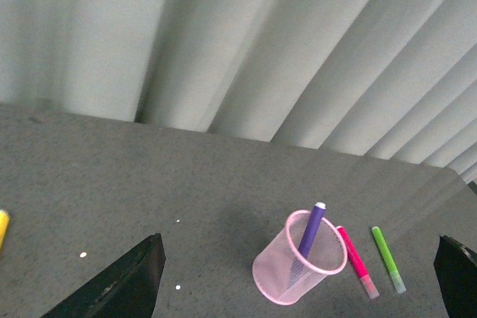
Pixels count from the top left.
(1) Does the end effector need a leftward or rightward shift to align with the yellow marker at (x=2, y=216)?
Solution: Left.
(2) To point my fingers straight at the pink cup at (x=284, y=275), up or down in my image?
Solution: Down.
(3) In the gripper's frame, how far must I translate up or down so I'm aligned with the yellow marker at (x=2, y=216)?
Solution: 125 mm down.
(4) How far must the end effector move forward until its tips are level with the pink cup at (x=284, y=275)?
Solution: Roughly 214 mm.
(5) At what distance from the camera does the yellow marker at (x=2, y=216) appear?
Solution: Roughly 324 mm.
